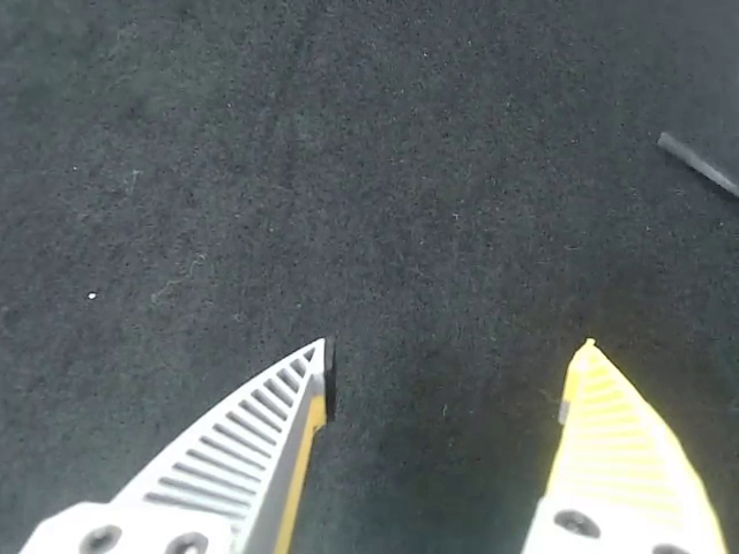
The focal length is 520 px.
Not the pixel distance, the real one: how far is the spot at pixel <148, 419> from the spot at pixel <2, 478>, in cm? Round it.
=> 5
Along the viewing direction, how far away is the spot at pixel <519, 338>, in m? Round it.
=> 0.20
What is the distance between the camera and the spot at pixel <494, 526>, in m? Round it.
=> 0.18
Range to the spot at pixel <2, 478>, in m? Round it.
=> 0.17
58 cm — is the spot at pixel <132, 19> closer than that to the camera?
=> yes
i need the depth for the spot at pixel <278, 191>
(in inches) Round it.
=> 9
